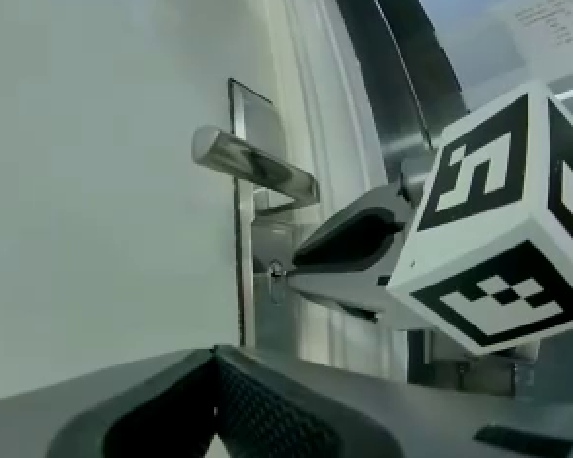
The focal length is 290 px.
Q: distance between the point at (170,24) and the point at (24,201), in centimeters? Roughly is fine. They're about 21 cm apart.
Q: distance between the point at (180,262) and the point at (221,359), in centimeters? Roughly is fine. They're about 11 cm apart.
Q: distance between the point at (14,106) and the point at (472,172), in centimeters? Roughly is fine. They're about 23 cm apart.
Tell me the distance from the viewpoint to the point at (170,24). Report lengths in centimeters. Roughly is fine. 22 cm.
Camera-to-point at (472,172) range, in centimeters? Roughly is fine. 11 cm or so.
